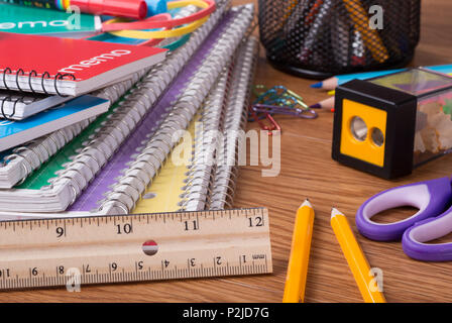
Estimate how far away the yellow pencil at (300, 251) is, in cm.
42.0
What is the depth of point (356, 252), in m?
0.42
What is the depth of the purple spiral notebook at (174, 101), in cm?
49.7
